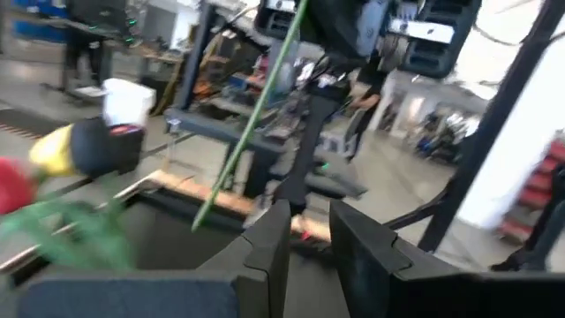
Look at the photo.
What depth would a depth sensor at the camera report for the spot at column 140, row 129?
8.1 feet
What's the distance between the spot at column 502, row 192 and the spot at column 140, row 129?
13.9 feet
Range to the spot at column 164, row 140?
11.2 feet
